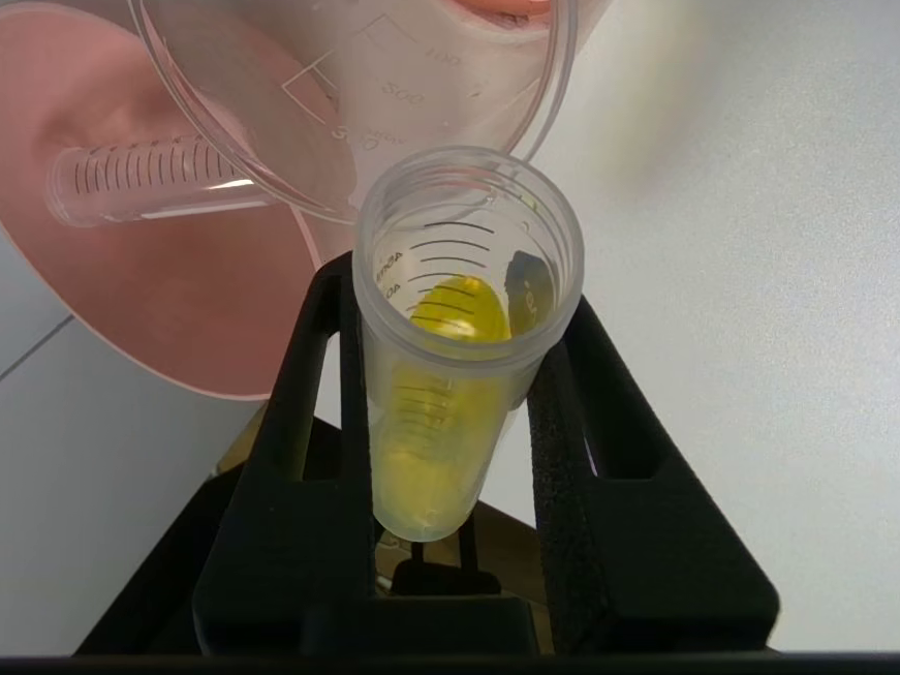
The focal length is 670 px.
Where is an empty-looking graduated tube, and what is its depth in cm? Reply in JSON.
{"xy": [164, 177], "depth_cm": 23.8}
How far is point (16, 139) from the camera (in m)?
0.244
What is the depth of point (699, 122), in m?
0.194
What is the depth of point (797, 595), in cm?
30.5
